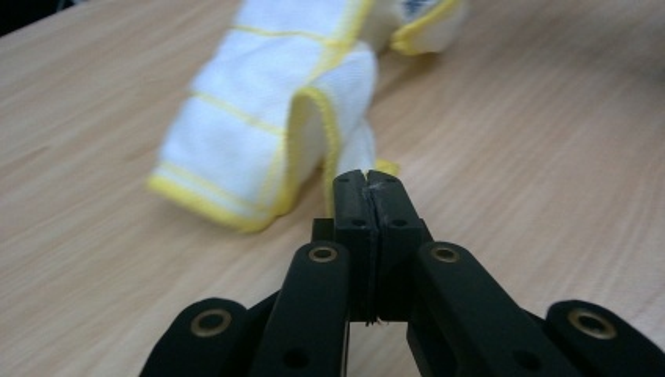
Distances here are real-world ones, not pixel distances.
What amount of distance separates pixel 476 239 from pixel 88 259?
18.4 centimetres

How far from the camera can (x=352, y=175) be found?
4.46 inches

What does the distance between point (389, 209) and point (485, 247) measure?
0.267ft

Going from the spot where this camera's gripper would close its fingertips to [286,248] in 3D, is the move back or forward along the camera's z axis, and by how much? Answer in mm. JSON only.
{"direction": "forward", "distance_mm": 43}

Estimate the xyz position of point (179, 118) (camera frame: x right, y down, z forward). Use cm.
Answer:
(-7.0, -3.2, 15.4)

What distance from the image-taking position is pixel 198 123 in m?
0.149

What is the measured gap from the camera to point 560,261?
13.8cm

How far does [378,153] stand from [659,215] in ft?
0.409

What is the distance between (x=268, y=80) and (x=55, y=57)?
254mm

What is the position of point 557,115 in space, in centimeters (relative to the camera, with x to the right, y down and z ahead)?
(12.1, -3.9, 18.2)

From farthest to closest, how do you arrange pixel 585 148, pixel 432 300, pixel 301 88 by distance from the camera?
pixel 585 148, pixel 301 88, pixel 432 300

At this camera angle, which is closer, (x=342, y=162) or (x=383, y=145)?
(x=342, y=162)

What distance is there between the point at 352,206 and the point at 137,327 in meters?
0.118

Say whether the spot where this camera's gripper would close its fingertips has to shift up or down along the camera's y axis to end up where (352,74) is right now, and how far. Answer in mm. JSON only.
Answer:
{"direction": "up", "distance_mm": 52}

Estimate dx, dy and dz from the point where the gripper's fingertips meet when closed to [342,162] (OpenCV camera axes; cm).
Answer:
(-0.6, -1.8, 1.9)

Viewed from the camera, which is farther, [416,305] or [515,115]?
[515,115]

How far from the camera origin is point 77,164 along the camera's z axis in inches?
8.13

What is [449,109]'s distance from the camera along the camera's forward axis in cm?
19.4

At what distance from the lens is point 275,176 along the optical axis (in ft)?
0.480

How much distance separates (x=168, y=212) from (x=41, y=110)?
15.8 centimetres

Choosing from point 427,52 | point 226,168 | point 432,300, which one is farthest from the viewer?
point 427,52

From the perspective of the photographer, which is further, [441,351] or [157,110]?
[157,110]

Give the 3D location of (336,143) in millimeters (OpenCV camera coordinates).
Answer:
(1, -17, 125)

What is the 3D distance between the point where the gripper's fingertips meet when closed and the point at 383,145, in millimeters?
80

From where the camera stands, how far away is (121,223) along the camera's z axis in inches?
6.95

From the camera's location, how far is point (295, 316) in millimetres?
56

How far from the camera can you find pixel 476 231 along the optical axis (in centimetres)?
15.0
